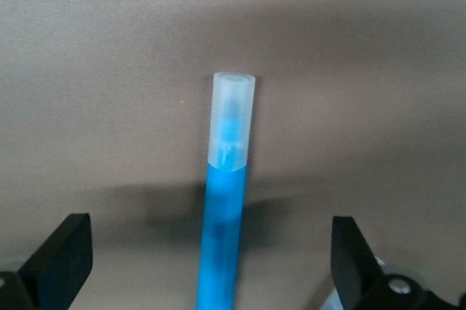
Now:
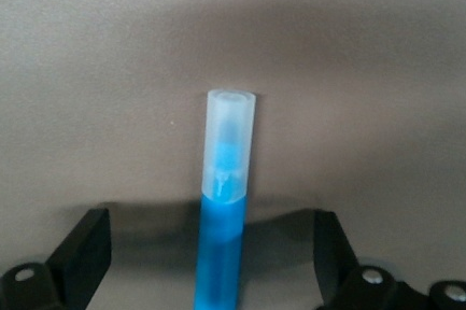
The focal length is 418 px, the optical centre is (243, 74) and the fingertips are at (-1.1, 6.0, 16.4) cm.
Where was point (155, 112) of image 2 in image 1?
[167, 92]
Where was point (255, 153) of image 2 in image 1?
[255, 129]
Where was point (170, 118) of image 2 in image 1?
[180, 98]
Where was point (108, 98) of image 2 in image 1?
[125, 80]
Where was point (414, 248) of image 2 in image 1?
[403, 223]
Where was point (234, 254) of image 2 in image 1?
[234, 232]
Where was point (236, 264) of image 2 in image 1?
[236, 241]
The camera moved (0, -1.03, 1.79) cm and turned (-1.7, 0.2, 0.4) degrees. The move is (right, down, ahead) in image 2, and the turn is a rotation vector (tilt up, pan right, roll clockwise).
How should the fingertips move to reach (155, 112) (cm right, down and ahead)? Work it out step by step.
Match in image 1: (167, 92)
Lens distortion: small
With the camera's turn undone = (167, 92) rotated by (1.7, -0.2, -0.4) degrees = (166, 80)
Parallax in y = 80 − 112 = -32 px
Pixels from centre = 80 − 74 = 6 px
Depth = (focal length × move down − pixels from centre × move ahead) / parallax = (418 × (-1.03) − 6 × 1.79) / (-32) = (-430.54 − 10.74) / (-32) = -441.28 / (-32) = 13.8 cm
Right of the camera = (x − centre x) × depth / focal length = (155 − 243) × 13.8 / 418 = -2.9 cm
Down from the camera = (y − centre y) × depth / focal length = (112 − 74) × 13.8 / 418 = 1.3 cm
Offset = (right, down, depth) − fingertips = (-2.9, 1.3, 13.8) − (-1.1, 6.0, 16.4) = (-1.8, -4.7, -2.6) cm
Between the fingers? no
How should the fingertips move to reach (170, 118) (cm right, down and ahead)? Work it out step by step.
Match in image 1: (180, 98)
Lens distortion: small
With the camera's turn undone = (180, 98) rotated by (1.7, -0.2, -0.4) degrees = (179, 86)
Parallax in y = 86 − 118 = -32 px
Pixels from centre = 86 − 74 = 12 px
Depth = (focal length × move down − pixels from centre × move ahead) / parallax = (418 × (-1.03) − 12 × 1.79) / (-32) = (-430.54 − 21.48) / (-32) = -452.02 / (-32) = 14.1 cm
Right of the camera = (x − centre x) × depth / focal length = (170 − 243) × 14.1 / 418 = -2.5 cm
Down from the camera = (y − centre y) × depth / focal length = (118 − 74) × 14.1 / 418 = 1.5 cm
Offset = (right, down, depth) − fingertips = (-2.5, 1.5, 14.1) − (-1.1, 6.0, 16.4) = (-1.4, -4.5, -2.3) cm
Between the fingers? no
